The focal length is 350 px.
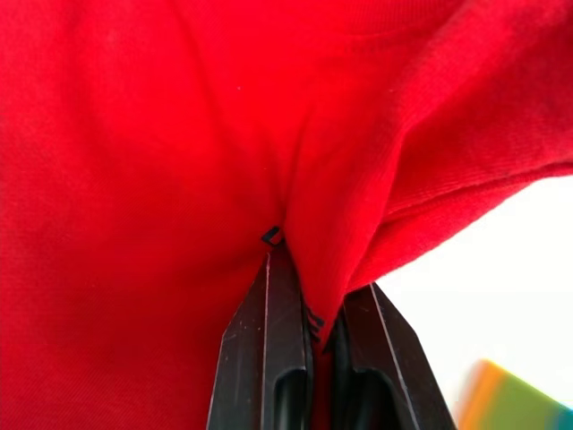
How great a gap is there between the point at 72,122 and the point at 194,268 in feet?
0.161

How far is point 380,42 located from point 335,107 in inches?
0.80

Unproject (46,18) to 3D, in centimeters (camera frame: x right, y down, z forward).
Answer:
(-6.2, -5.0, 8.9)

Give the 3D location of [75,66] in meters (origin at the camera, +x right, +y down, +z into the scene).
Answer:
(-0.055, -0.038, 0.091)

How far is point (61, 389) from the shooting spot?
8.0cm

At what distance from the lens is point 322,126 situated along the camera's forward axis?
0.281 feet

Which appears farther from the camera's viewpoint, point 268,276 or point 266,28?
point 266,28

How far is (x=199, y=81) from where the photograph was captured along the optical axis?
0.094 meters

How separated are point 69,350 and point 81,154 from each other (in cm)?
4.8

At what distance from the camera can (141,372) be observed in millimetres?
82

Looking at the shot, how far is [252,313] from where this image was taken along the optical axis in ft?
0.210

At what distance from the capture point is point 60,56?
0.296 feet

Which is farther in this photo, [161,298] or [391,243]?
[161,298]

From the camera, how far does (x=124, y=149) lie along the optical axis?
0.298 feet

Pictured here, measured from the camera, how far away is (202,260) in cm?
9.0

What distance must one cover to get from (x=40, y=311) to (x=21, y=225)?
2.1 cm

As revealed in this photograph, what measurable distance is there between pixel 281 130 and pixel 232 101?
0.016 meters

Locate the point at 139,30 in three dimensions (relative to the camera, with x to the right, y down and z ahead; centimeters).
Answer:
(-3.9, -4.9, 9.3)

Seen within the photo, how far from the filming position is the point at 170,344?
0.276ft
